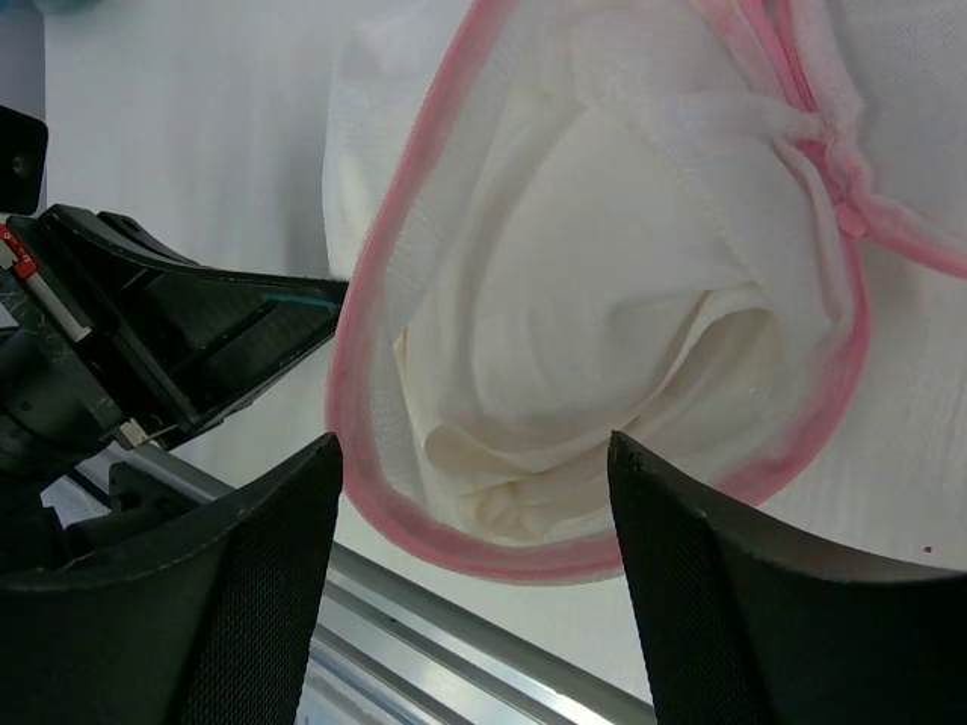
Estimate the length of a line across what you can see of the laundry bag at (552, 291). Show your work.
Real size ≈ 14.9 cm
Endpoints: (349, 291), (863, 291)
Size in pixels = 863 − 349 = 514 px
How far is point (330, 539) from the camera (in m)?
0.133
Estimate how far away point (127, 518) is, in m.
0.394
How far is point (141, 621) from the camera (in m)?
0.061
